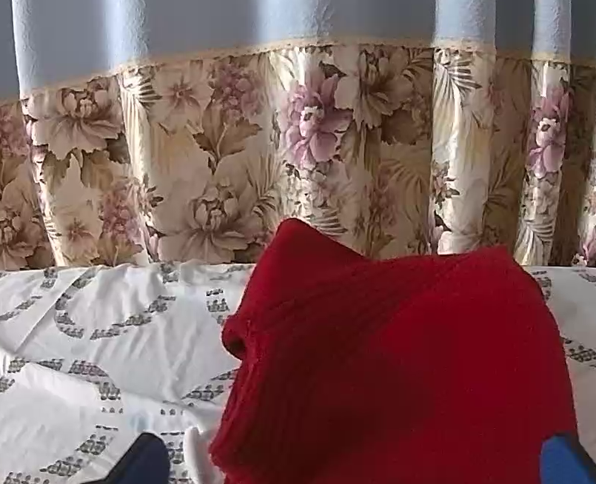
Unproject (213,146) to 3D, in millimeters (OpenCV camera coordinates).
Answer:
(-123, -139, 643)

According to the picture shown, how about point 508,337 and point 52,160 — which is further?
point 52,160

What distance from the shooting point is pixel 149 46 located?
53.6 centimetres

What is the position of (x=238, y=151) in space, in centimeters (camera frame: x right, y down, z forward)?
(-8.8, -13.4, 66.3)

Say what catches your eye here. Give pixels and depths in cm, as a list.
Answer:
- red knitted garment (397, 377): 25.2 cm

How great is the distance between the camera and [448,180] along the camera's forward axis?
21.67 inches

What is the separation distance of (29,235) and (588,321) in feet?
3.038

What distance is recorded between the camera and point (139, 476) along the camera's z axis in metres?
0.091

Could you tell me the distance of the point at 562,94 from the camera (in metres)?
0.471

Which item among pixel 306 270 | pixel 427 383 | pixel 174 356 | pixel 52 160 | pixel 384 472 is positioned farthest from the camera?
pixel 52 160

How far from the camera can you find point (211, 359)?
0.376 m

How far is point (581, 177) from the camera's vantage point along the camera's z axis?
54.7 cm

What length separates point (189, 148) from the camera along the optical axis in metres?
0.616

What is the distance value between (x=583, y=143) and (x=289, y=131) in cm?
40.1

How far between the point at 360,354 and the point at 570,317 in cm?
24.8

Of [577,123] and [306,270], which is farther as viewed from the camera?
[577,123]

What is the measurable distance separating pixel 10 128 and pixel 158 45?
403mm

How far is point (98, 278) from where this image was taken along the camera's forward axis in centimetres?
53.1
